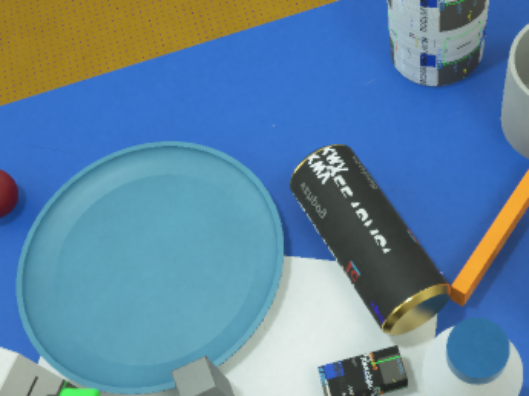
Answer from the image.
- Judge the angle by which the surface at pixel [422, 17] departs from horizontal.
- 90 deg
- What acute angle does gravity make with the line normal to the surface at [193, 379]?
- 0 deg
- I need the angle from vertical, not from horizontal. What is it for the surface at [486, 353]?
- 90 deg
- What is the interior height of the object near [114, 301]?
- 12mm
